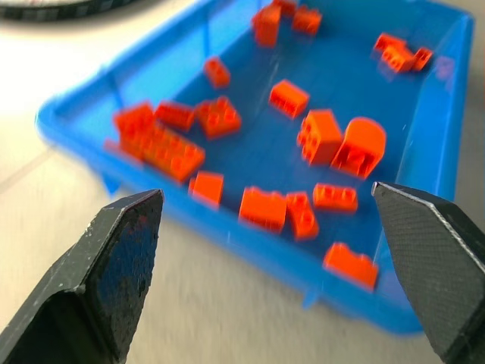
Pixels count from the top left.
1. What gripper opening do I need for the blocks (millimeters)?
36
